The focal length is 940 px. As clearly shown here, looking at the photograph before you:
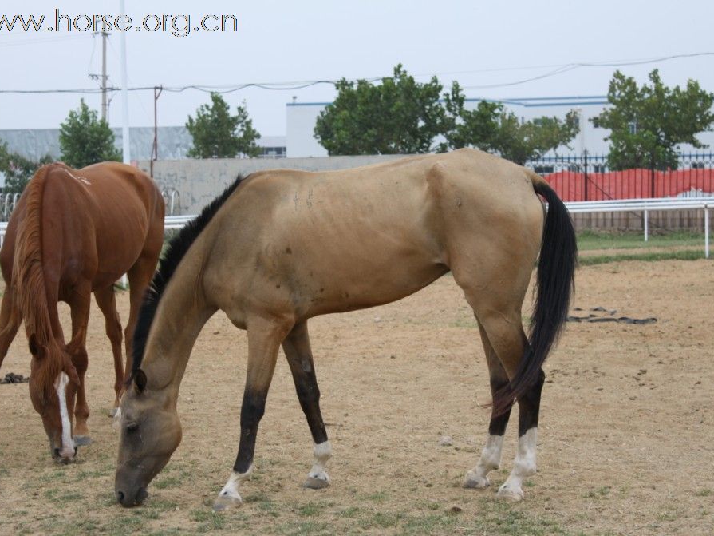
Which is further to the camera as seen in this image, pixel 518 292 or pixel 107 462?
pixel 107 462

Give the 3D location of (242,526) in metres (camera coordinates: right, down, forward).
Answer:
(-0.59, 1.32, 4.84)

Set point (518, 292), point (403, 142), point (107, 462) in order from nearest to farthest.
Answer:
point (518, 292) → point (107, 462) → point (403, 142)

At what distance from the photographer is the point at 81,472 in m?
5.95

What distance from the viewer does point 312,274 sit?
17.6ft

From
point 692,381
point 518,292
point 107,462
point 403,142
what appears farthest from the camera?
point 403,142

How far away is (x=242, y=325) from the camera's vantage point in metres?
5.48

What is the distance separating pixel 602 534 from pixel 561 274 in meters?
1.56

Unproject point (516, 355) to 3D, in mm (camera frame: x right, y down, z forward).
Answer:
(880, 480, 5204)

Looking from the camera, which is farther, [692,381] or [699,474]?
[692,381]

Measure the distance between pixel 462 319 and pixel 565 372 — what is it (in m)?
3.24

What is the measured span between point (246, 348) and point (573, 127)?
38.5m

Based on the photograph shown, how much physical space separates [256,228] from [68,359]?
4.90ft

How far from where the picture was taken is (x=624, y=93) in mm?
38097

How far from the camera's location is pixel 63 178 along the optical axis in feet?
22.1

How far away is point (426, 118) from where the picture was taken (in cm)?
3257

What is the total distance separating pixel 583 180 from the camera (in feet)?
89.3

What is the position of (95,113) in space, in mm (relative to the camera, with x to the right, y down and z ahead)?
(-10567, -6251, 38247)

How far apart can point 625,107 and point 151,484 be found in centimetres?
3494

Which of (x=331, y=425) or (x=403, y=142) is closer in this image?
(x=331, y=425)

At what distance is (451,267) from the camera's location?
210 inches

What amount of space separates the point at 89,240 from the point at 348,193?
2180 millimetres

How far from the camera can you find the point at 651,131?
35.8 meters
